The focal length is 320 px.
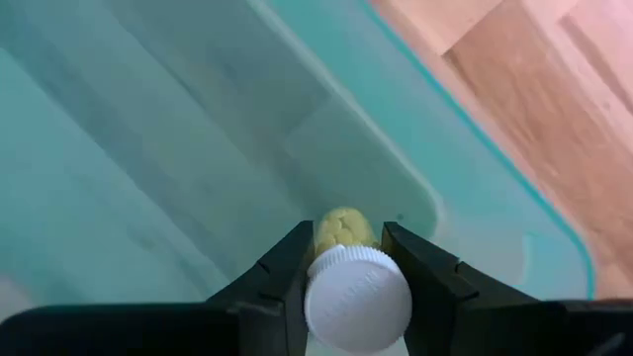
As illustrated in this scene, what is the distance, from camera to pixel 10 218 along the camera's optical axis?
147mm

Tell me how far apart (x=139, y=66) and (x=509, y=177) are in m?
0.169

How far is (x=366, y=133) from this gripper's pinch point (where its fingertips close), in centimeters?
4.9

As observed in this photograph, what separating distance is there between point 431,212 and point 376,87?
60 millimetres

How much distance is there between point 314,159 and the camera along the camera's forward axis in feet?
0.459

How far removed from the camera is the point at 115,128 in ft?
0.465

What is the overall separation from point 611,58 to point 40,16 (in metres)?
0.245

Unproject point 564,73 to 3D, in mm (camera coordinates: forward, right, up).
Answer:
(134, 102, 44)

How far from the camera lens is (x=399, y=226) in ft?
0.332

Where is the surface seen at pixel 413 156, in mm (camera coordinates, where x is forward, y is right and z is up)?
(139, 40, 9)

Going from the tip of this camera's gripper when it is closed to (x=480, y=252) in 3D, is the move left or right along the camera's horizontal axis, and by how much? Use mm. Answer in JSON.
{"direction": "right", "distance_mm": 60}

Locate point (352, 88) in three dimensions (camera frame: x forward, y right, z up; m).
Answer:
(0.137, 0.013, 0.038)

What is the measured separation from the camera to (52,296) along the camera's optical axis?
0.493 feet

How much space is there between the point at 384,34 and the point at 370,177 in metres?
0.061

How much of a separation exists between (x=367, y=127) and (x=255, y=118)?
49 mm

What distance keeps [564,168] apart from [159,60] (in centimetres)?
18.2

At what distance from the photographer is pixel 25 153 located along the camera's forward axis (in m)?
0.144

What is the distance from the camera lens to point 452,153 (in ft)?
0.455

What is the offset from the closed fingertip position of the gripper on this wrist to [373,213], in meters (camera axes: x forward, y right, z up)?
(0.033, 0.012, 0.003)

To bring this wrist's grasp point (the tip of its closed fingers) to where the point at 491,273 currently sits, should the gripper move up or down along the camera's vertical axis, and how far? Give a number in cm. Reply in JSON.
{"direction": "down", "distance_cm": 2.4}

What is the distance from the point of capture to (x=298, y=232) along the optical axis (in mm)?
94

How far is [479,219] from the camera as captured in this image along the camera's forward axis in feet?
0.463
